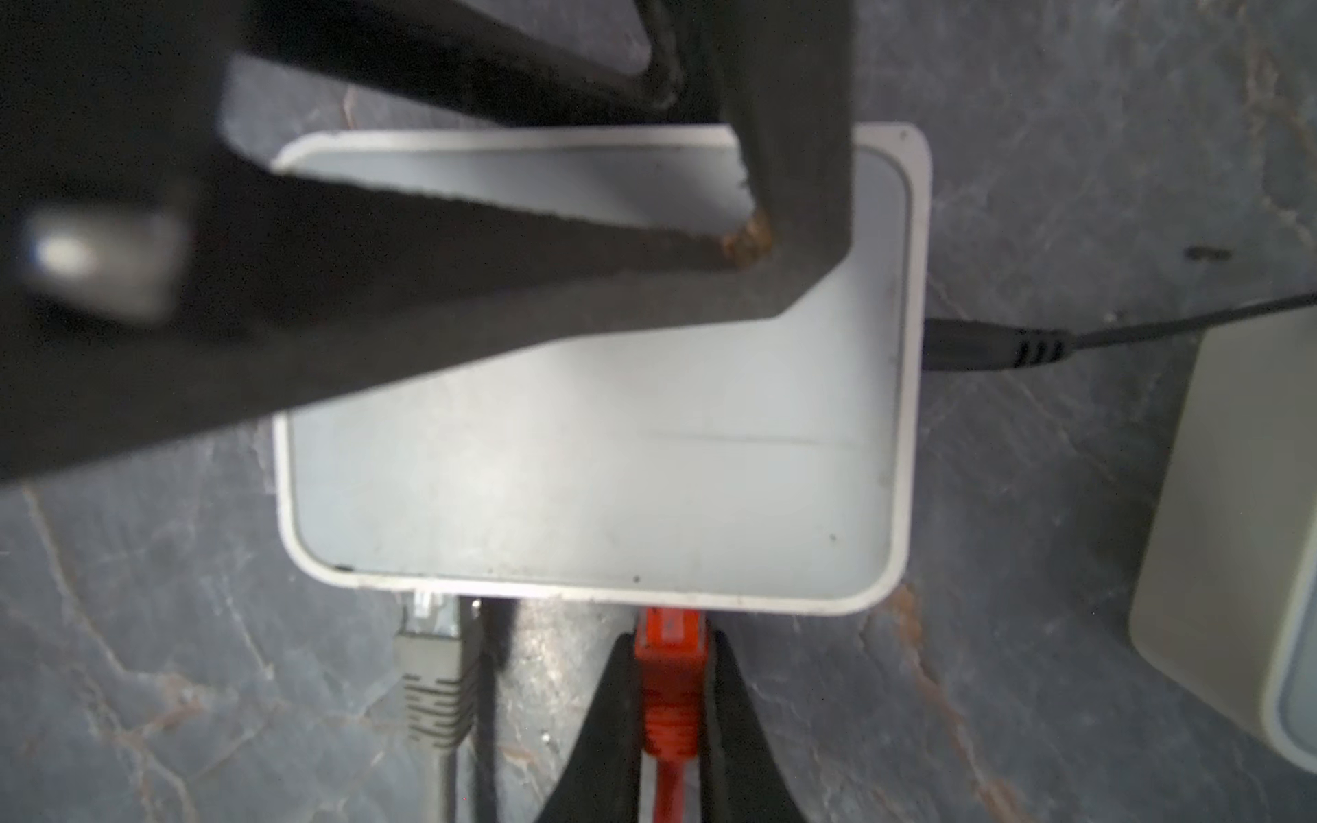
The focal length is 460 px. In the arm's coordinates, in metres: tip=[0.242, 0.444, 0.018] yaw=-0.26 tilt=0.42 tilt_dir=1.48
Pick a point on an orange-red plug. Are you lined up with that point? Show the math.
Orange-red plug: pixel (669, 684)
Going straight down, the gripper lands at: (661, 645)
Offset right in the image ≈ 0.002 m
Offset up in the image ≈ 0.003 m
Image right, in the arm's axes = (cos(yaw), sin(yaw)) = (cos(-0.26), sin(-0.26)) = (0.966, -0.257)
Image up, in the arm's axes = (-sin(yaw), cos(yaw)) = (0.257, 0.966)
Move = offset right × image right + offset up × image up = 0.002 × (0.966, -0.257) + 0.003 × (0.257, 0.966) = (0.003, 0.002) m
Goal = tip + move = (0.242, 0.444) + (0.003, 0.002) = (0.245, 0.446) m
Distance to move = √(0.003² + 0.002²) = 0.004 m
Lined up (within 0.02 m)? 0.004 < 0.02, so yes
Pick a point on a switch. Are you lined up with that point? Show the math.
Switch: pixel (606, 463)
Going straight down, the gripper lands at: (661, 645)
Offset right in the image ≈ -0.008 m
Offset up in the image ≈ 0.040 m
Image right, in the arm's axes = (cos(yaw), sin(yaw)) = (cos(-0.26), sin(-0.26)) = (0.966, -0.257)
Image up, in the arm's axes = (-sin(yaw), cos(yaw)) = (0.257, 0.966)
Move = offset right × image right + offset up × image up = -0.008 × (0.966, -0.257) + 0.040 × (0.257, 0.966) = (0.003, 0.041) m
Goal = tip + move = (0.242, 0.444) + (0.003, 0.041) = (0.245, 0.485) m
Distance to move = √(0.003² + 0.041²) = 0.041 m
Lined up (within 0.02 m)? 0.041 ≥ 0.02, so no
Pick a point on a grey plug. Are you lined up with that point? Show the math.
Grey plug: pixel (427, 669)
Going straight down, the gripper lands at: (661, 645)
Offset right in the image ≈ -0.047 m
Offset up in the image ≈ -0.002 m
Image right, in the arm's axes = (cos(yaw), sin(yaw)) = (cos(-0.26), sin(-0.26)) = (0.966, -0.257)
Image up, in the arm's axes = (-sin(yaw), cos(yaw)) = (0.257, 0.966)
Move = offset right × image right + offset up × image up = -0.047 × (0.966, -0.257) + (-0.002) × (0.257, 0.966) = (-0.046, 0.010) m
Goal = tip + move = (0.242, 0.444) + (-0.046, 0.010) = (0.196, 0.454) m
Distance to move = √((-0.046)² + 0.010²) = 0.047 m
Lined up (within 0.02 m)? 0.047 ≥ 0.02, so no
